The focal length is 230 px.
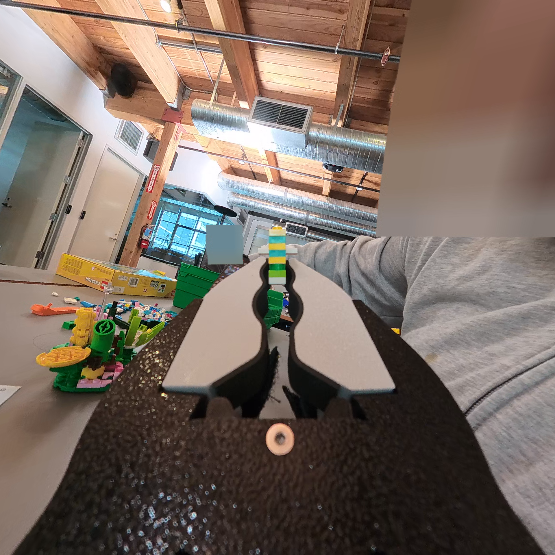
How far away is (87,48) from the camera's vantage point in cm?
331.2

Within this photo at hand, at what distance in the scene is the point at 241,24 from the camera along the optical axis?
2421 mm

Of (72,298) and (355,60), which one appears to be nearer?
(72,298)

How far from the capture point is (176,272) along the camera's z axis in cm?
475.1

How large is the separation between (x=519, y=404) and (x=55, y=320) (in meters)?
0.503

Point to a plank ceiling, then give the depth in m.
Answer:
[279, 69], 2.854 m

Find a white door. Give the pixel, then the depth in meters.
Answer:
(102, 207), 4.341 meters

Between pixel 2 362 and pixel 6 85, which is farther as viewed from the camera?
pixel 6 85

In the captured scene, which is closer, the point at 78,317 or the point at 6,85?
the point at 78,317

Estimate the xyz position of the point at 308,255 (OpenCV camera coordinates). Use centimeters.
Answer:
(7.5, -5.1, 55.6)

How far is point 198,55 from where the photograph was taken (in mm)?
3004

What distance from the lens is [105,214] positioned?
443.7 centimetres

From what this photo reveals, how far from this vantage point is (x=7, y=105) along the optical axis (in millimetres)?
2799

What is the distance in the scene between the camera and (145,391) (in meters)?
0.062

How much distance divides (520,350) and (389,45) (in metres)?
3.243

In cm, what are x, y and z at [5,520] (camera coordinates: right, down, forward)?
(-11.8, 10.5, 10.1)

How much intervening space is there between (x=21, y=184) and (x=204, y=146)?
303.4 centimetres

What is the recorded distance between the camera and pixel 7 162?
11.898 feet

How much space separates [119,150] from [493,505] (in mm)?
5703
